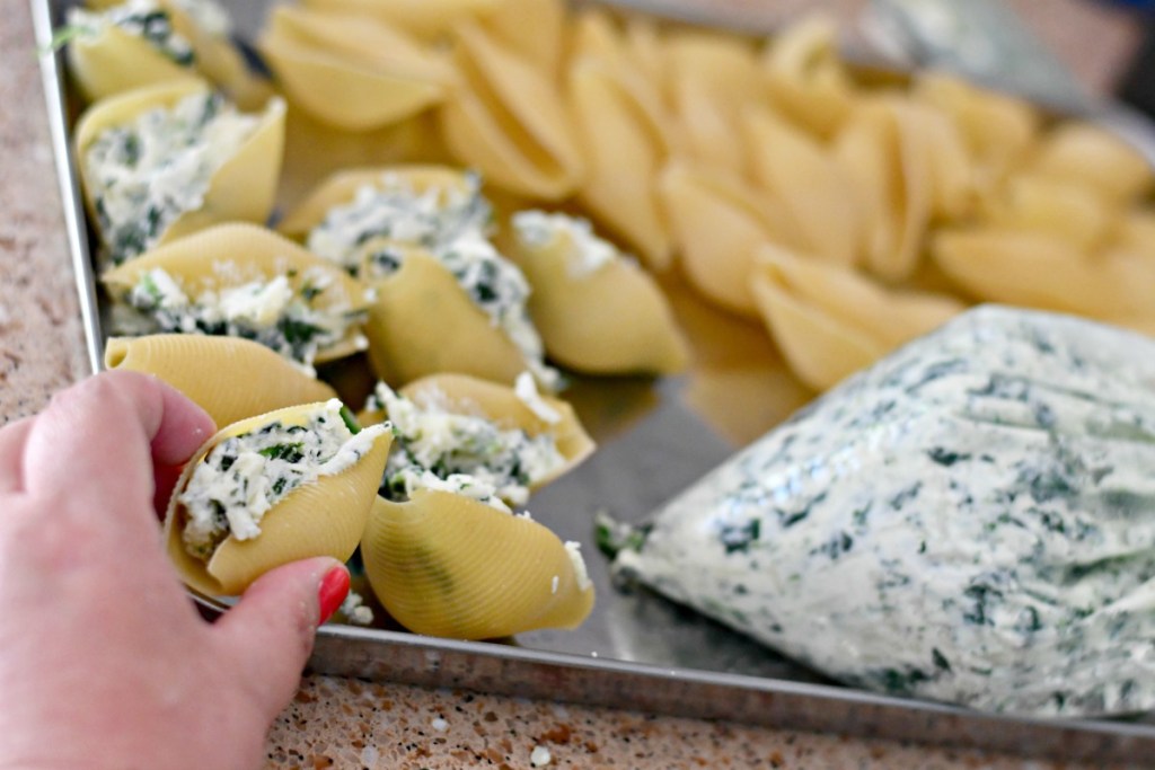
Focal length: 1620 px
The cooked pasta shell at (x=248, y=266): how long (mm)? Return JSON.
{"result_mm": 60}
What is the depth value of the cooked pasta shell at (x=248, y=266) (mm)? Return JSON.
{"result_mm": 371}
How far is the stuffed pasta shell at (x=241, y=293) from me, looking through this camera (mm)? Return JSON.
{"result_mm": 369}
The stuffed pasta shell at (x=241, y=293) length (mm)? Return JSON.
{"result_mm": 60}
